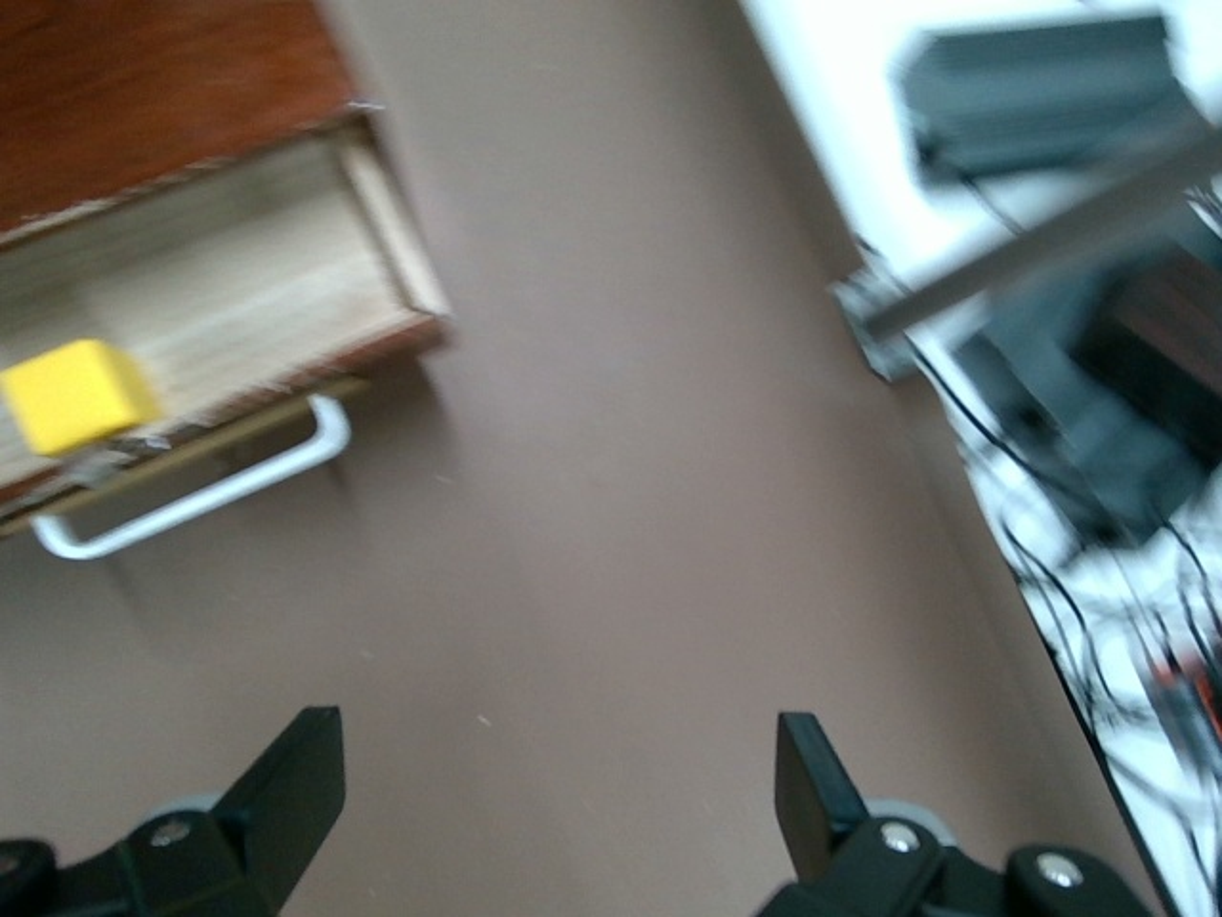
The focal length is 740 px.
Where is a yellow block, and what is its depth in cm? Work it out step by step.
Pixel: (83, 392)
Edge pixels: (58, 347), (95, 440)
Apparent size = sqrt((95 - 58)^2 + (440 - 347)^2) = 100 px
Physical size ≈ 5.3 cm
Depth = focal length * physical size / apparent size = 740 * 5.3 / 100 = 39.2 cm
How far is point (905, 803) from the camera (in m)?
0.61
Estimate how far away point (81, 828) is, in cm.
52.0
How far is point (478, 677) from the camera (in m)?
0.57
